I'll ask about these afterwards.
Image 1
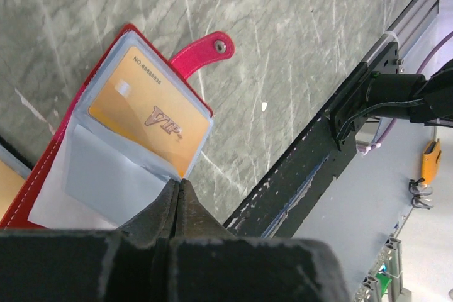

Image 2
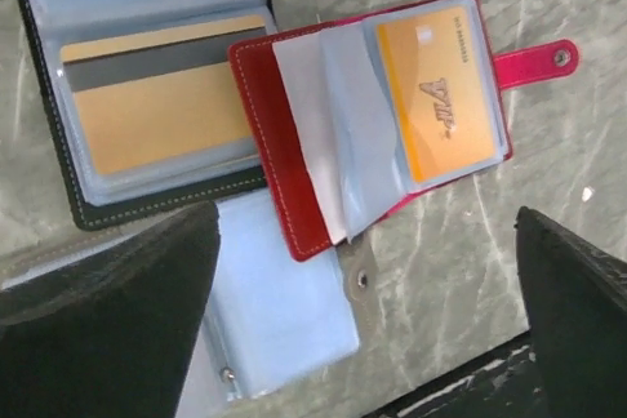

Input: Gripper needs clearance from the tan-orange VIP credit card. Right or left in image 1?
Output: right
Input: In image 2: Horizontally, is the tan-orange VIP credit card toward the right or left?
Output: right
